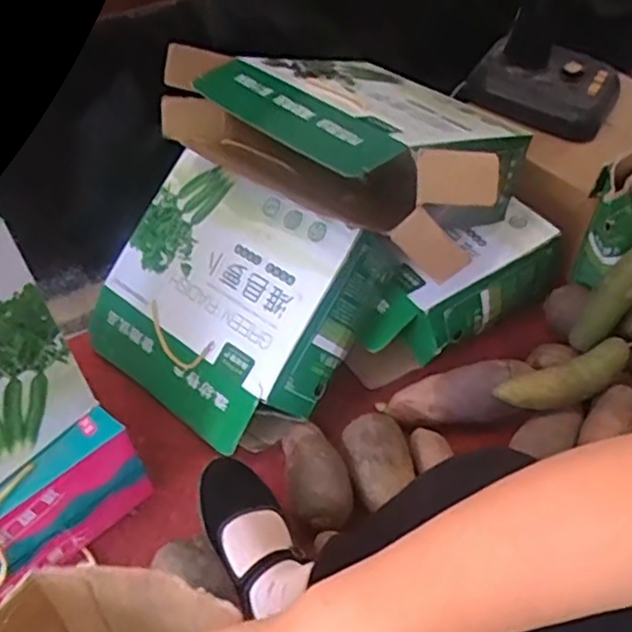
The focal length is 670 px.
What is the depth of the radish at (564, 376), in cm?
88.3
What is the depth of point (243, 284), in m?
0.907
